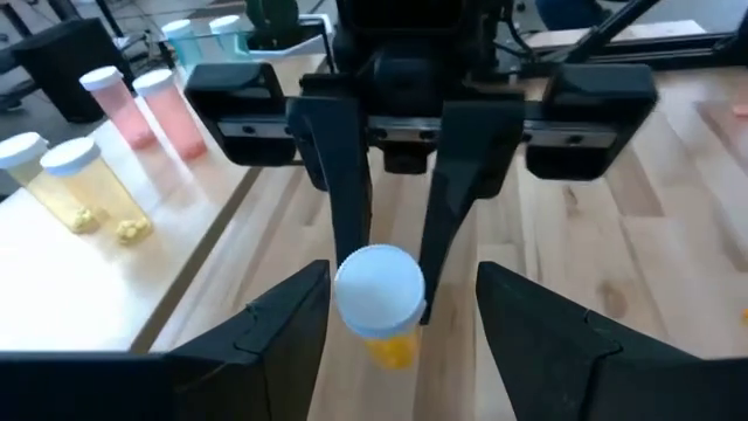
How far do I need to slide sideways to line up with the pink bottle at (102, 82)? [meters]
Probably 0.215 meters left.

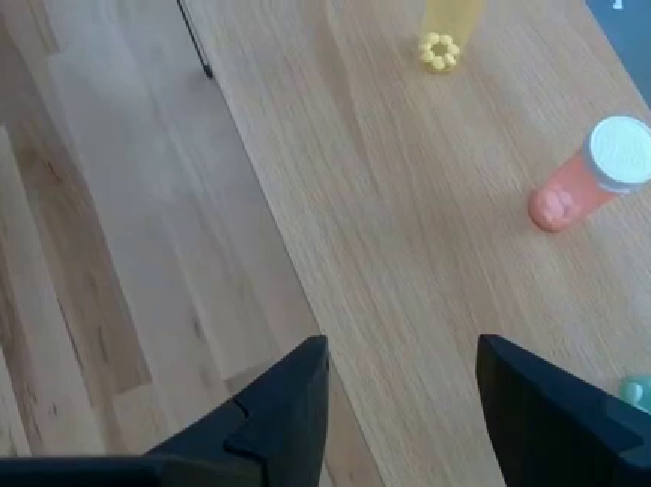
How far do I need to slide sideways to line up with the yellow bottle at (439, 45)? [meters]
Probably 0.025 meters right.

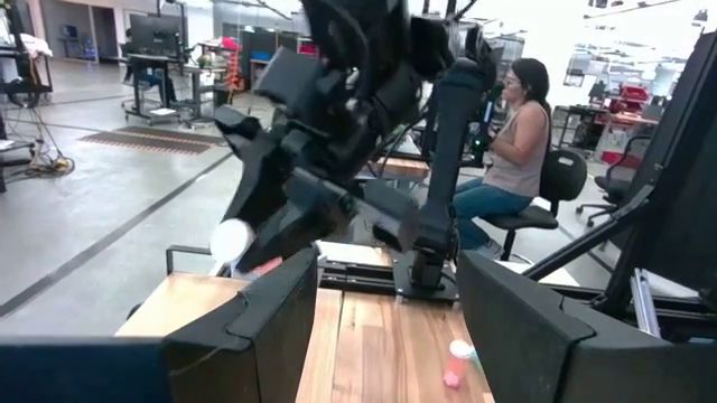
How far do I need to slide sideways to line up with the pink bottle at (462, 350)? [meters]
Probably 0.122 meters right.

